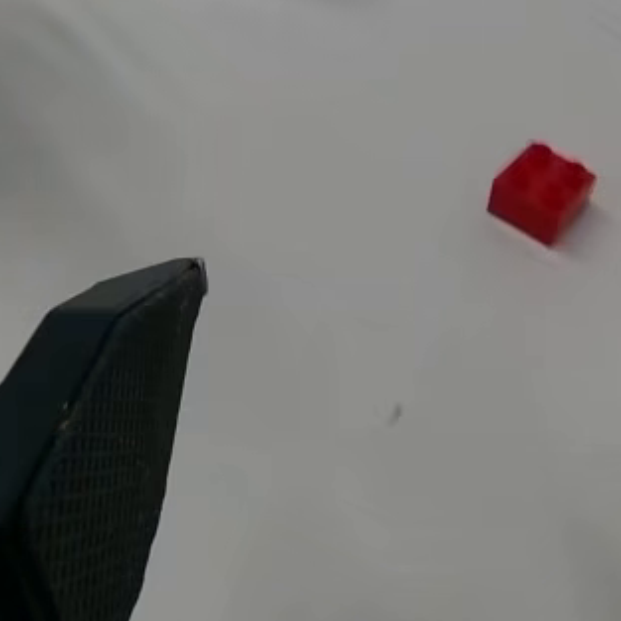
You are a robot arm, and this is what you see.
More than 0.06 m wide: is that true of the block at pixel (542, 191)?
a: Yes
b: No
=> b
